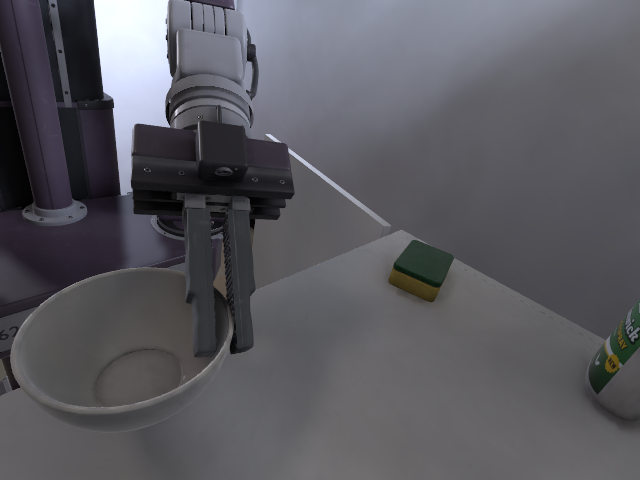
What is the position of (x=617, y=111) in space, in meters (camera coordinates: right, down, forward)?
(0.755, -0.326, 0.910)

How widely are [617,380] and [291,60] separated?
165.2 cm

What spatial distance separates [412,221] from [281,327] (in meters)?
1.11

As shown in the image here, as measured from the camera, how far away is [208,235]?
0.799 feet

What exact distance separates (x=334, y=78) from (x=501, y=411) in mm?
1426

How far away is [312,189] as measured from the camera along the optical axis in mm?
834

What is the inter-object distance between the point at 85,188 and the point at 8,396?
0.50 metres

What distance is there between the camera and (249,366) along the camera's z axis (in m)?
0.33

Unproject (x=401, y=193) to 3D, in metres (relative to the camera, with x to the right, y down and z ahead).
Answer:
(0.318, -0.182, 1.401)

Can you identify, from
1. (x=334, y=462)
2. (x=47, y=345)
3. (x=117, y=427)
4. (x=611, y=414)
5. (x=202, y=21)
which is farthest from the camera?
(x=611, y=414)

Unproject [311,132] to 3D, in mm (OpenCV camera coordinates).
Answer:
(-39, -495, 1651)

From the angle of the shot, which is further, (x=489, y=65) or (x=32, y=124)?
(x=489, y=65)

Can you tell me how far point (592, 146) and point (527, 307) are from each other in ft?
2.39

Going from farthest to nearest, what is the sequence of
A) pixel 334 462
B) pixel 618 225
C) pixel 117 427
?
pixel 618 225 → pixel 334 462 → pixel 117 427

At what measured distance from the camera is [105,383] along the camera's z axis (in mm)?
231

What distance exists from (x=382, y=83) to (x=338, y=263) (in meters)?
1.06

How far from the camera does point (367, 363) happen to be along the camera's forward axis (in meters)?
0.35

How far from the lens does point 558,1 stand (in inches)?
36.91

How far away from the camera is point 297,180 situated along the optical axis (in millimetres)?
890

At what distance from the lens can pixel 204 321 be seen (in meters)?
0.22

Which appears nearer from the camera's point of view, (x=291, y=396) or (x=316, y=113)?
(x=291, y=396)

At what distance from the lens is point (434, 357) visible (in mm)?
378

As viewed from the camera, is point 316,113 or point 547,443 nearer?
point 547,443
